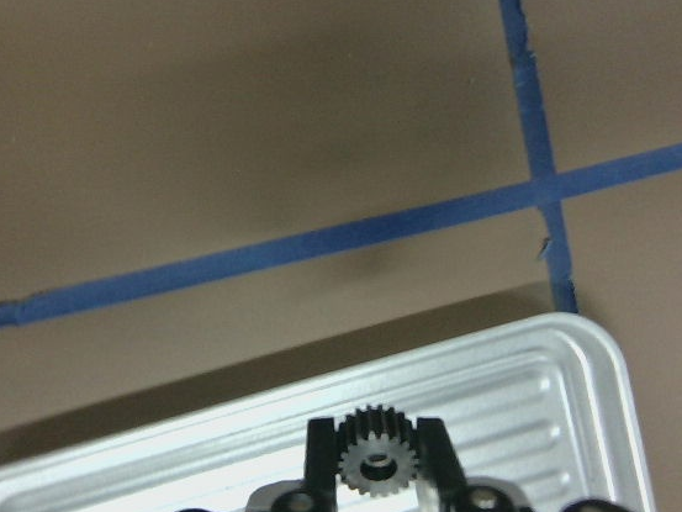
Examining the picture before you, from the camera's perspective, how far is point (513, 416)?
22.5cm

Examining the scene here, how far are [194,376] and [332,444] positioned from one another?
0.307 feet

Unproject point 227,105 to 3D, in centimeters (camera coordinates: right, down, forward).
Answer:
(-4.2, -5.5, 20.9)

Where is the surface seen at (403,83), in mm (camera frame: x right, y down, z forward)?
(23, -65, 214)

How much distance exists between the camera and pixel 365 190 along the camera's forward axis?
21.6 centimetres

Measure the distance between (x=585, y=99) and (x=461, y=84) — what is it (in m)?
0.049

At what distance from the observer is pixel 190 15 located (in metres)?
0.206

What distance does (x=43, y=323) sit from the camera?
0.209 metres

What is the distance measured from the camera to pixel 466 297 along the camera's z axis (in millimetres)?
222

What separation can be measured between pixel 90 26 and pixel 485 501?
0.197 meters

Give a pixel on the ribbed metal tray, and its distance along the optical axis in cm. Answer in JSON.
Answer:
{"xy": [577, 373], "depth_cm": 22.5}

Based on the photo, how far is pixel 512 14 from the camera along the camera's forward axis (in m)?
0.216

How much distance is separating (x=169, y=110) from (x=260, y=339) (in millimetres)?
91

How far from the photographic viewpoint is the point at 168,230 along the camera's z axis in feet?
0.690

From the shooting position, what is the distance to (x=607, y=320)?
0.228 m
